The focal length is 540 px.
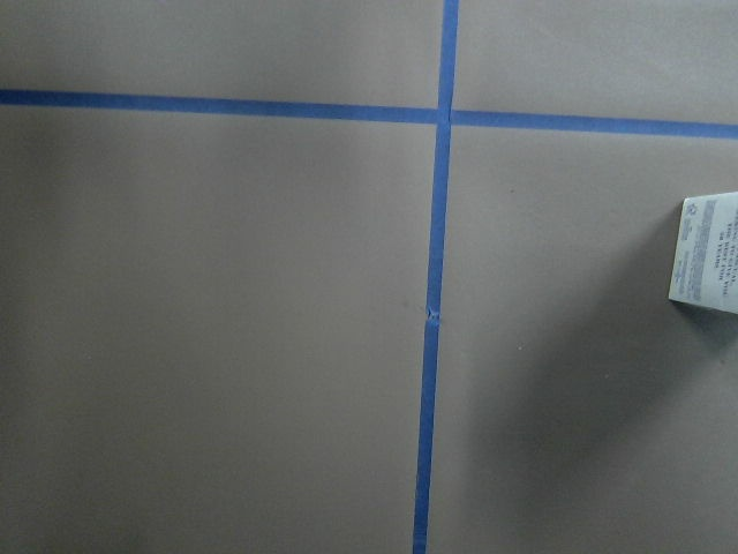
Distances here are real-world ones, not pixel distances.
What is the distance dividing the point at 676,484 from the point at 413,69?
13.66 inches

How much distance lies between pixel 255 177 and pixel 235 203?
0.88 inches

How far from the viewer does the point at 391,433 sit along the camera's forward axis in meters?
0.381

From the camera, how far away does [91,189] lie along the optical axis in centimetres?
36.2

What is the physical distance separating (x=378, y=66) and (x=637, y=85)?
173 mm

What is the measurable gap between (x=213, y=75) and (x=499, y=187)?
20.5 cm

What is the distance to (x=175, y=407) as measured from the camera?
14.86 inches

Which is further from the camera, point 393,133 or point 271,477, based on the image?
point 271,477

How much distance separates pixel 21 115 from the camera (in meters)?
0.356

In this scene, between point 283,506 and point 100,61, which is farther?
point 283,506

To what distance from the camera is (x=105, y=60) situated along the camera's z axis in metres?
0.353

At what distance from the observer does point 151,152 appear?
360 mm

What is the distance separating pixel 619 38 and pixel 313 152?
21.7 cm

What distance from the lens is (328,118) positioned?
14.11 inches

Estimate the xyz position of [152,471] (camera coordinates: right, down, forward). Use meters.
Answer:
(-0.154, 0.136, 0.382)

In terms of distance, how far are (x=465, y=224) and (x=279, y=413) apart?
0.607 feet

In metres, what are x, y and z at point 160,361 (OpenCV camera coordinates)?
(-0.145, 0.057, 0.374)

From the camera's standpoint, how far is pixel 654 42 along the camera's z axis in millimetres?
355

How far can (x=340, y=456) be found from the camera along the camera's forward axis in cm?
38.2

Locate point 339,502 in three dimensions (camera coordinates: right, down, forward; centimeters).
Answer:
(-2.2, 16.0, 38.6)
